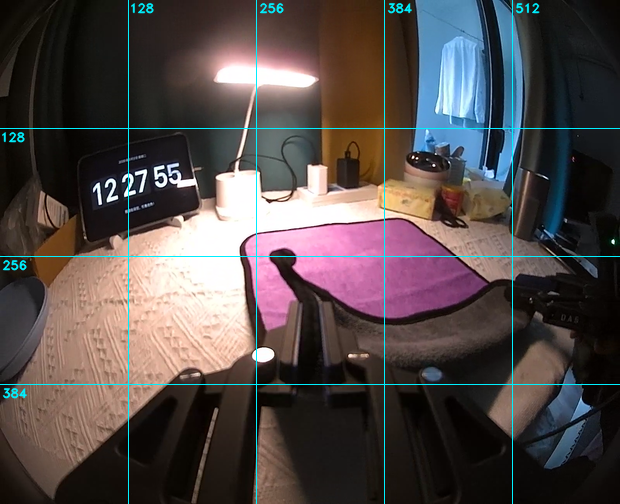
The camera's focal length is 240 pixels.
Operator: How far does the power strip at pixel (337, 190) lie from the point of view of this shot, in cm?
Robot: 51.3
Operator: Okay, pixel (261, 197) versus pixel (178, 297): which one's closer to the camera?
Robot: pixel (178, 297)
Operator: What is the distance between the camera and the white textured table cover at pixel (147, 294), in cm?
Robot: 23.5
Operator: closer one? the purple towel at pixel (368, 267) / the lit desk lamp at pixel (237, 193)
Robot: purple towel
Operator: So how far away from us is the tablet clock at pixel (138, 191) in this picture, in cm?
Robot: 35.8
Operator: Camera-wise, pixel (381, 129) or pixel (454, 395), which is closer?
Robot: pixel (454, 395)
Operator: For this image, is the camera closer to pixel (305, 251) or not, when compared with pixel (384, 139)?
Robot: yes
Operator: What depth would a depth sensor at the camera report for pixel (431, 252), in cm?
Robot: 32.4
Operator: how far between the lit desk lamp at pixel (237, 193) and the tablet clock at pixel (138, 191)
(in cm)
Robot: 20.5
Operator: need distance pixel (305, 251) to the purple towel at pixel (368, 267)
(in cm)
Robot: 8.9
